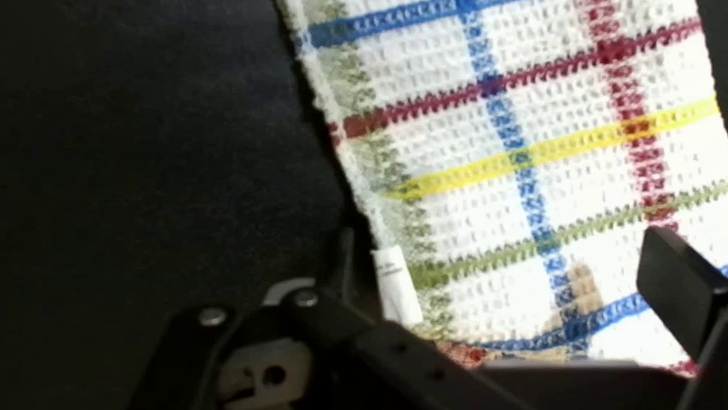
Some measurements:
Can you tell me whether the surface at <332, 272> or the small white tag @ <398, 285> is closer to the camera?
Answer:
the surface at <332, 272>
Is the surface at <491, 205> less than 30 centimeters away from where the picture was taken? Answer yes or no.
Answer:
yes
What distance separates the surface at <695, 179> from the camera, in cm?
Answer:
~17.3 centimeters
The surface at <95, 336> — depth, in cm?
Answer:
~16.3 centimeters
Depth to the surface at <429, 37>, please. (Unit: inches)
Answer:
~6.6 inches
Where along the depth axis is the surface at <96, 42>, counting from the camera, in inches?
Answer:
~6.2 inches
